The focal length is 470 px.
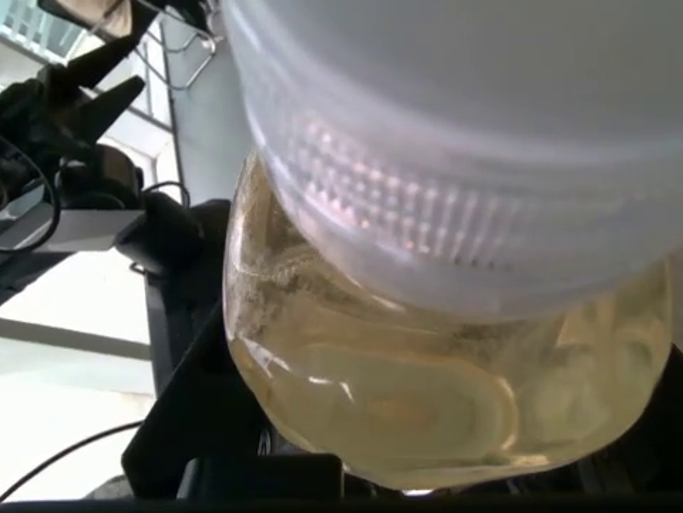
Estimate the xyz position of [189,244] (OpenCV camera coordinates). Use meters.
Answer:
(-0.171, -0.014, 0.538)

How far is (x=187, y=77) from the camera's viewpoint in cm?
292.2

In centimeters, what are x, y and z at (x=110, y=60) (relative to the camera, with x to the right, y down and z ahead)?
(-22.7, -19.4, 47.0)

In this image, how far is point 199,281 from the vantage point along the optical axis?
0.535 meters

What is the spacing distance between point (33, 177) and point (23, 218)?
0.139 feet

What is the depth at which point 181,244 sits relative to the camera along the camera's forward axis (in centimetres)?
53.2

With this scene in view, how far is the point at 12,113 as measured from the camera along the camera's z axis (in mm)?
410

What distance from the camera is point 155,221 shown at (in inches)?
20.01

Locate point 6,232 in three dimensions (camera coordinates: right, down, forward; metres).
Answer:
(-0.309, -0.022, 0.446)

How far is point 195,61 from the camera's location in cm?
292.8

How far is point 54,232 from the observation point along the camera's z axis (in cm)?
44.9

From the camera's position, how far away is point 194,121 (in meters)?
2.607

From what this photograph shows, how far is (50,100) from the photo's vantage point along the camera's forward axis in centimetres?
42.3

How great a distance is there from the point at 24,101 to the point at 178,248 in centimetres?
19.4
